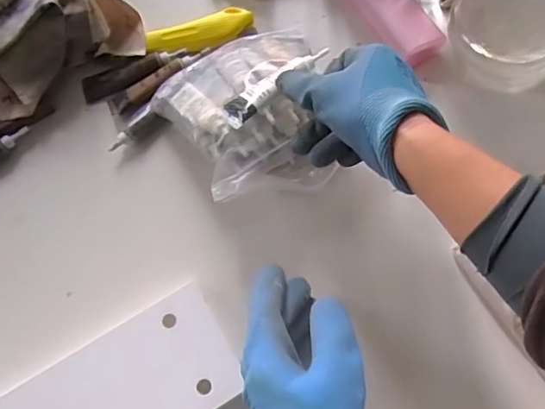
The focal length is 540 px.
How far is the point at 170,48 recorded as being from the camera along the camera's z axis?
1.793 feet

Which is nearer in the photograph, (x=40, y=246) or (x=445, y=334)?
(x=445, y=334)

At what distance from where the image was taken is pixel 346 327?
1.167ft

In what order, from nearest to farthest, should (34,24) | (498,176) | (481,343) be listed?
1. (498,176)
2. (481,343)
3. (34,24)

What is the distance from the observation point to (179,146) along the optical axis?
515 mm

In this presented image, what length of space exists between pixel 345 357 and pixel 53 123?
37.4 cm

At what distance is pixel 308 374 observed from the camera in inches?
13.11

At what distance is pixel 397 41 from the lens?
50.6 cm

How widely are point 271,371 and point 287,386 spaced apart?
0.014 m

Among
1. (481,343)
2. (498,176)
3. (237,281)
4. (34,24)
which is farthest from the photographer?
(34,24)

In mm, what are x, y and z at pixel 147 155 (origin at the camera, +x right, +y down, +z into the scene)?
(-118, -46, 521)

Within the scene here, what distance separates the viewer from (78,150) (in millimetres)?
534

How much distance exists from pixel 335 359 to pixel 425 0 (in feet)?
1.289

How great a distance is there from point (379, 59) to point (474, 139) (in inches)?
7.10

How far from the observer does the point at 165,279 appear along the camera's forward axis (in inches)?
18.78

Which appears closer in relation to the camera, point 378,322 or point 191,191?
point 378,322

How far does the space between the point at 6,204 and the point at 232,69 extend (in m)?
0.245

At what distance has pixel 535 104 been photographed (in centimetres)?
49.0

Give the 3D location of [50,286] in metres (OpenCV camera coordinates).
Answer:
(-0.193, 0.072, 0.488)

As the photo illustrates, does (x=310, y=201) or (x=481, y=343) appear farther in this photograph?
(x=310, y=201)

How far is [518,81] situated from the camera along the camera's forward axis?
1.662 ft

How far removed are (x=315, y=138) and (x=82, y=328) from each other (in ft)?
0.823

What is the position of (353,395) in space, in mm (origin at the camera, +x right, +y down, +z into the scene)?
(50, 117, 330)
